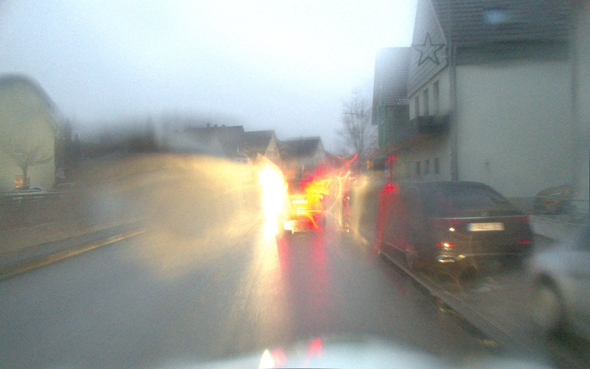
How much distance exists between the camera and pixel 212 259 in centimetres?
999

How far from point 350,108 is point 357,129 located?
1135 millimetres

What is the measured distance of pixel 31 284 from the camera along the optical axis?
7.31m

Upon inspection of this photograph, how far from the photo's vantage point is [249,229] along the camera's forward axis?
1599 centimetres

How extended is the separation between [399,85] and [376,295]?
3195 cm

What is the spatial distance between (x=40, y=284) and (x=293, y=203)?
31.7 ft

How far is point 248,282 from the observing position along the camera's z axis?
25.2 feet

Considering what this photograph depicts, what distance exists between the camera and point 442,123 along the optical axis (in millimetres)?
18877

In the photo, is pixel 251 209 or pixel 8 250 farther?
pixel 251 209

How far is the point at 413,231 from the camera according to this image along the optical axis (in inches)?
338

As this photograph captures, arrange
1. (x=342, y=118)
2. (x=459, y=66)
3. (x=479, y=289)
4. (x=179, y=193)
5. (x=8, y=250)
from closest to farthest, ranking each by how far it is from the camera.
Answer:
(x=479, y=289) → (x=8, y=250) → (x=459, y=66) → (x=179, y=193) → (x=342, y=118)

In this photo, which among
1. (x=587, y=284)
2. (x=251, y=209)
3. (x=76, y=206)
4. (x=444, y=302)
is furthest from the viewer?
(x=251, y=209)

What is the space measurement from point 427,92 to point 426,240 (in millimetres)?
16622

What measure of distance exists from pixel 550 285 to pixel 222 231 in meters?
12.0

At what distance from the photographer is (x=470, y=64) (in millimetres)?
18857

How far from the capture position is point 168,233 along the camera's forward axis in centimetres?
1400

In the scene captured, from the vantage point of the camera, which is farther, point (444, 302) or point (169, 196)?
point (169, 196)

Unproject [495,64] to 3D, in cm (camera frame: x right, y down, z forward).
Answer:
(740, -421, 1875)

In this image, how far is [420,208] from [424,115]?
15152mm

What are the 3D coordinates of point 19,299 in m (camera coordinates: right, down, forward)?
(-3.63, 1.45, 6.43)

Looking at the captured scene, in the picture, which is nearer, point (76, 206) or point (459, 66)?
point (76, 206)

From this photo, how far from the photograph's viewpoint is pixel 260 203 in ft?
53.6

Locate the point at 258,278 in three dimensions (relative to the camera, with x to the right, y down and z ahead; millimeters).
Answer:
(-666, 1470, 7936)
